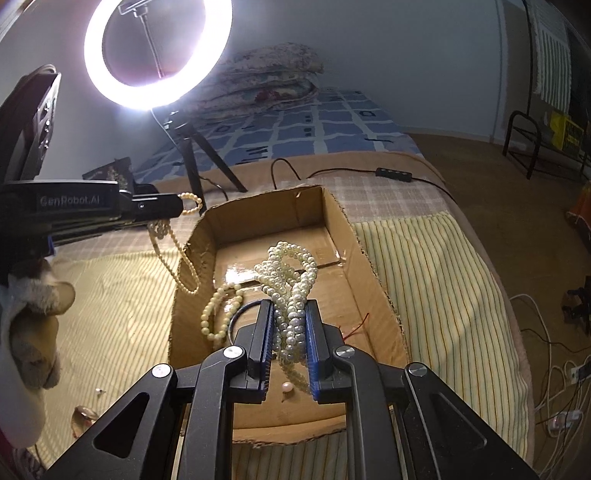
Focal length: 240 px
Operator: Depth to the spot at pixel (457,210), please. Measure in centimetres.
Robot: 33.5 cm
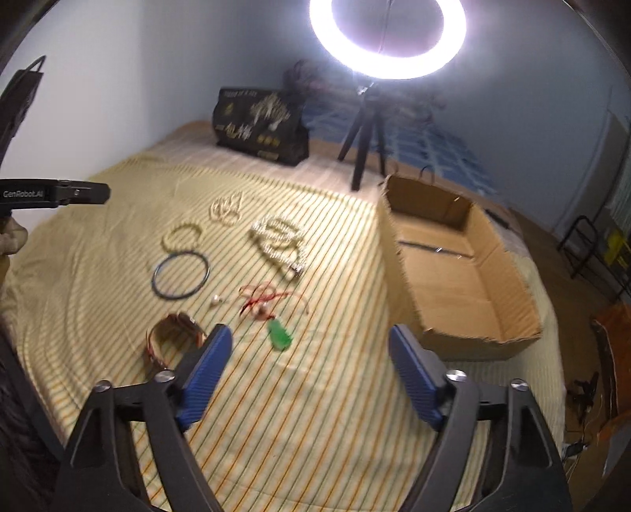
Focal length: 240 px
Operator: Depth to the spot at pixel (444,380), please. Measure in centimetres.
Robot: 6.5 cm
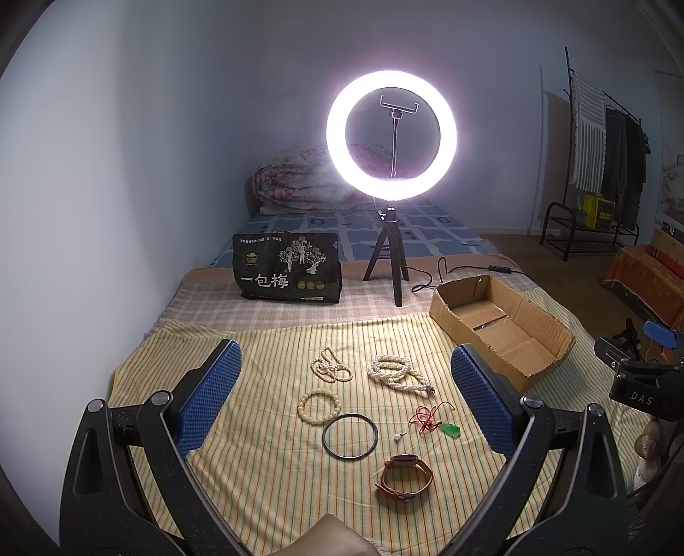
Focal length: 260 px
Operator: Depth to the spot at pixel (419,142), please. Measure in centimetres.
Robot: 158.9 cm
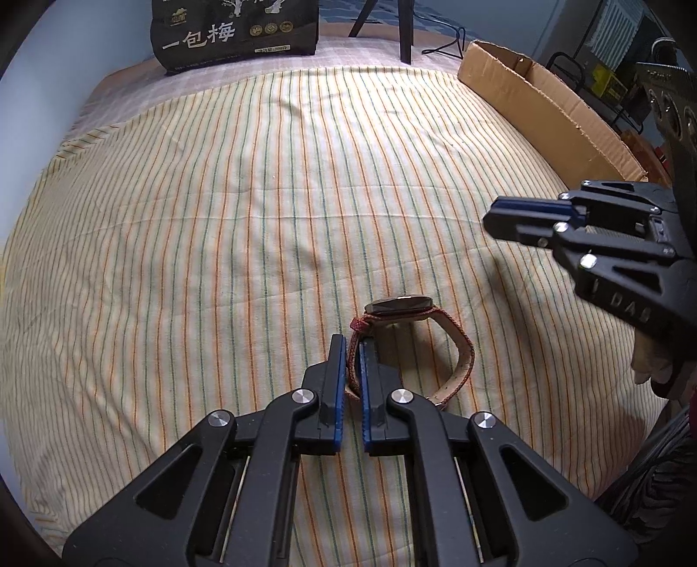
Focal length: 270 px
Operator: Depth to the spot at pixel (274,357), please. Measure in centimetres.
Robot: 12.4 cm
